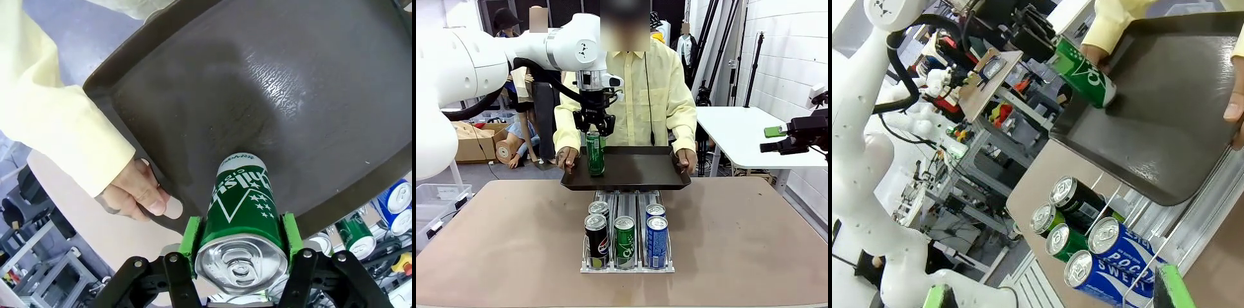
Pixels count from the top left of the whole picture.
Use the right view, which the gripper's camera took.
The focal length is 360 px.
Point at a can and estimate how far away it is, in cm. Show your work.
Location: (1086, 71)
Edge pixels: (1070, 85), (1091, 62)
Size in the image = √((1091 - 1070)² + (85 - 62)²) = 31 px
True size ≈ 5.0 cm
Depth = focal length × true size / size in the image = 360 × 5.0 / 31 = 58.1 cm
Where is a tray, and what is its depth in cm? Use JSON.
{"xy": [1170, 127], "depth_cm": 48.3}
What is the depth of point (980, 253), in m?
3.271
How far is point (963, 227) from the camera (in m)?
3.428
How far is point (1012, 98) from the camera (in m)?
2.419
